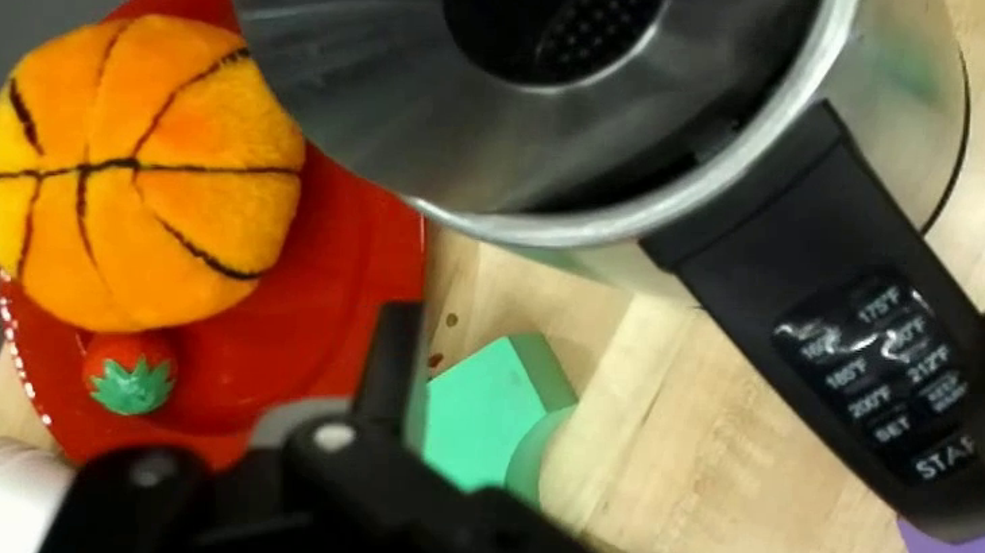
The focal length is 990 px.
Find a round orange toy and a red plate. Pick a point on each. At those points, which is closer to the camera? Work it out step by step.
Round orange toy: pixel (143, 139), depth ≈ 39.3 cm
Red plate: pixel (275, 351), depth ≈ 46.9 cm
Comparison: 39.3 < 46.9
Closer to the camera: round orange toy
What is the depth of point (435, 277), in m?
0.443
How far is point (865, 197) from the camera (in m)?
0.175
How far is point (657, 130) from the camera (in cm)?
17.2
